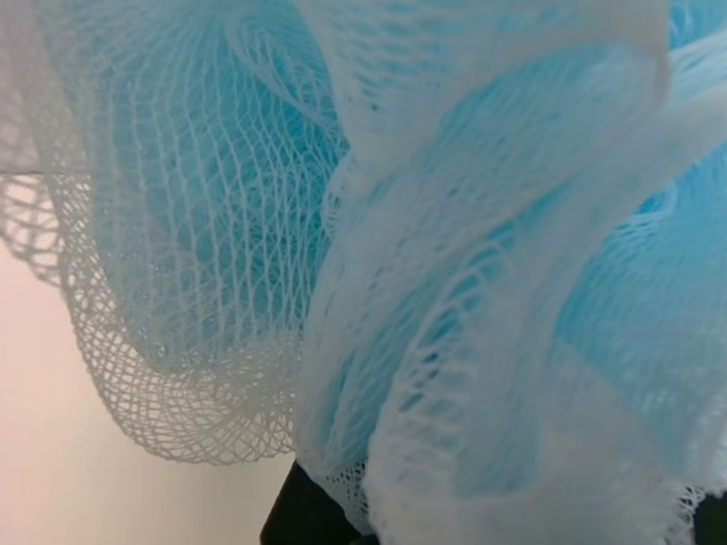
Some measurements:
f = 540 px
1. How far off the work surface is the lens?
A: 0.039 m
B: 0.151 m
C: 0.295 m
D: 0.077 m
C
